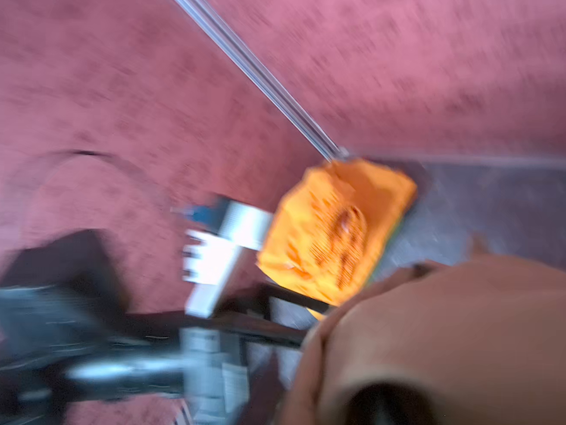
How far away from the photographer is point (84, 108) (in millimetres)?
568

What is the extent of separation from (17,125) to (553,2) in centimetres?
75.7

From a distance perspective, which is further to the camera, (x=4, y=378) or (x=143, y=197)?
(x=143, y=197)

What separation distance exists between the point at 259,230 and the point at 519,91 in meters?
0.398

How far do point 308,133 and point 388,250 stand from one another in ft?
1.319

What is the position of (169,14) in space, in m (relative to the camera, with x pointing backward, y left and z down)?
(-0.605, 0.226, -0.376)

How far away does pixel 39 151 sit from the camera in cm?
54.8

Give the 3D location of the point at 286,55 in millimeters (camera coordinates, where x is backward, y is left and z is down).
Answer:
(-597, -10, -306)

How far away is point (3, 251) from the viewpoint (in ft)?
1.804

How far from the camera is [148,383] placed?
0.226 metres

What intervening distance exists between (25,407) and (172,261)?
1.599ft

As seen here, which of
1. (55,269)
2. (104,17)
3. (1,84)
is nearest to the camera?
(55,269)

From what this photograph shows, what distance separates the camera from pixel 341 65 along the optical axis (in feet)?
1.721

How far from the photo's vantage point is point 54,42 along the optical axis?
53.2 centimetres

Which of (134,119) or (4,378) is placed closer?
(4,378)

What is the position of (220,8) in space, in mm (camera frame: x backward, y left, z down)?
(-594, 122, -387)

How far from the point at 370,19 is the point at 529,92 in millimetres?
236

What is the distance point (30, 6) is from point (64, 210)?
316mm

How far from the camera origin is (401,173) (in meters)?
0.610

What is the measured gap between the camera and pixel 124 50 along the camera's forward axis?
58.1 cm

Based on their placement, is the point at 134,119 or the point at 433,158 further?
the point at 134,119

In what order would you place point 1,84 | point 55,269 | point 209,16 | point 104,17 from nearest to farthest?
point 55,269
point 1,84
point 104,17
point 209,16

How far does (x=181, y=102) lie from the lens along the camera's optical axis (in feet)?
2.119
